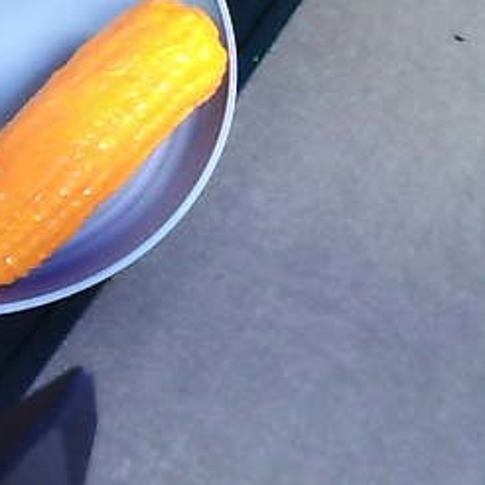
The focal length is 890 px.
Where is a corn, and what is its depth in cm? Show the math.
Pixel: (75, 142)
Opposite edges: (23, 104), (114, 193)
Span in the image = sqrt((114 - 23)^2 + (193 - 104)^2) = 127 px
Real span ≈ 4.5 cm
Depth = focal length * real span / span in the image = 890 * 4.5 / 127 = 31.5 cm
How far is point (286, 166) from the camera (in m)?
0.399
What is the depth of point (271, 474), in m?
0.359
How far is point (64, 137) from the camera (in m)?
0.319
